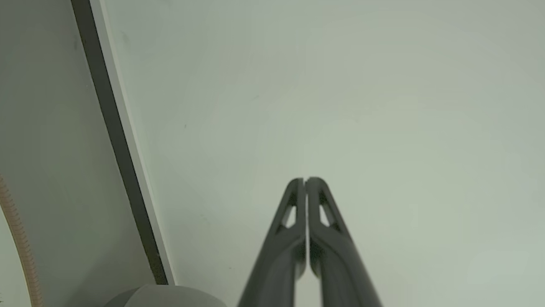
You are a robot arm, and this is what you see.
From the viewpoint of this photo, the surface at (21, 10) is 556 mm away.
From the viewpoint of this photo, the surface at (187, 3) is 648 mm away.
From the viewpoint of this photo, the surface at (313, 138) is 748 mm away.
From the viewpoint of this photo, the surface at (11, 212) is 376 mm away.
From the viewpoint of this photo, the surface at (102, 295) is 780 mm away.
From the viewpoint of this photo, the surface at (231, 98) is 729 mm away.
